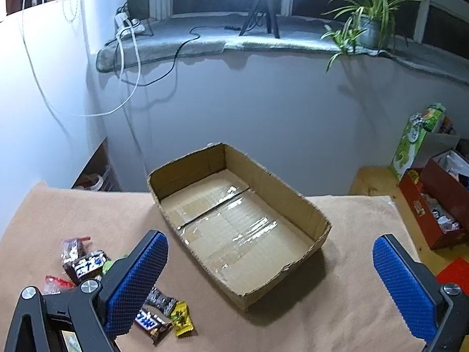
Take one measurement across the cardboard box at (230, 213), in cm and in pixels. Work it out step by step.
True span: about 17.4 cm
Endpoints: (189, 249), (275, 176)
Apparent span = sqrt((275 - 189)^2 + (249 - 176)^2) = 113 px
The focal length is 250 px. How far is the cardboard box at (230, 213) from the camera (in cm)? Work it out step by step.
Distance from the camera = focal length * true span / apparent span = 250 * 17.4 / 113 = 38.5 cm
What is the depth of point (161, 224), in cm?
37.1
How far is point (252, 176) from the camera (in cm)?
42.9
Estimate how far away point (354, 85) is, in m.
0.711
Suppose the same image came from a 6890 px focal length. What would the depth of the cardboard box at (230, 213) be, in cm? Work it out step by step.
Distance from the camera = focal length * true span / apparent span = 6890 * 17.4 / 113 = 1060.9 cm
